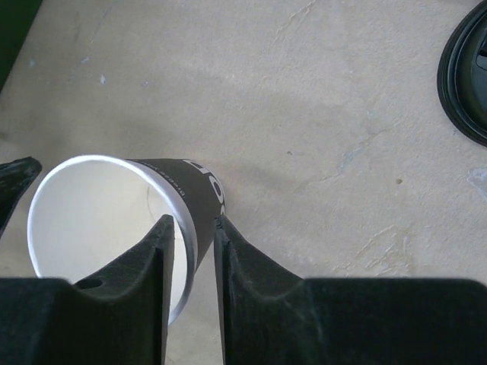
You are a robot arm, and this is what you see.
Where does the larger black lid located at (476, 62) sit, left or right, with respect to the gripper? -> Right.
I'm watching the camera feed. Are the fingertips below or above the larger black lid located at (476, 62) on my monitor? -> Below.
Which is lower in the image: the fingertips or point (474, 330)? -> Point (474, 330).
